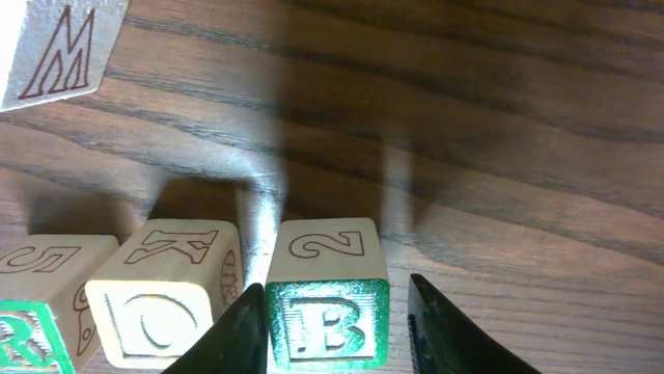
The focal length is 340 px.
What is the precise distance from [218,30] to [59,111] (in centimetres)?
5.2

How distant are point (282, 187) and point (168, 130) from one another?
3.6cm

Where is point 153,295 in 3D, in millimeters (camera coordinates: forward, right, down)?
(81, -43, 27)

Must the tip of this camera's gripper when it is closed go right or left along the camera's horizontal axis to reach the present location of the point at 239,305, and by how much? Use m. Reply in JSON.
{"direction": "left", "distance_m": 0.021}

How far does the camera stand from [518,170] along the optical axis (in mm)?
100

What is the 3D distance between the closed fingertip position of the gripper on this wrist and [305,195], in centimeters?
3.4

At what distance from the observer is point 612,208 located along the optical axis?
10.5cm

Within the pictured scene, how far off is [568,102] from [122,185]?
0.132m

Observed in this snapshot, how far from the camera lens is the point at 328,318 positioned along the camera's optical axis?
3.27 inches

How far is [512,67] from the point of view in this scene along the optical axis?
0.089 meters

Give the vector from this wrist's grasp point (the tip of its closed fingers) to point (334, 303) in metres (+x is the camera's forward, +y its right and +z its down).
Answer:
(-0.013, 0.002, -0.006)

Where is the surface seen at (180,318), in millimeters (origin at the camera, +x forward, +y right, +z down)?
(83, -37, 33)

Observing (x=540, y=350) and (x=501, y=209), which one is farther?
(x=540, y=350)

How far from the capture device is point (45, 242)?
0.105 m

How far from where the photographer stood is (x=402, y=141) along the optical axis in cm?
9.7

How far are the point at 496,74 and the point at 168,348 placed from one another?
113 millimetres

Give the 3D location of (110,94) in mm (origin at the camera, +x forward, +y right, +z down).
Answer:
(92, -60, -25)

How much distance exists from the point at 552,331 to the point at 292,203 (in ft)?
0.358

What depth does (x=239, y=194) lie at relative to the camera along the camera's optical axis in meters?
0.104

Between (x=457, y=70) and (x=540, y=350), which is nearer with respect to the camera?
(x=457, y=70)

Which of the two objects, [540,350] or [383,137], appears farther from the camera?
[540,350]

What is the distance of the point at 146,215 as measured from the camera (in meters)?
0.107

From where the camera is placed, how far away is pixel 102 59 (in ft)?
0.281

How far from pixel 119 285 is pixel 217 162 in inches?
1.58

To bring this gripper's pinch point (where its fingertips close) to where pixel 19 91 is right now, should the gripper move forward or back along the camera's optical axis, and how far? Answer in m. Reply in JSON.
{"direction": "back", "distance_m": 0.029}
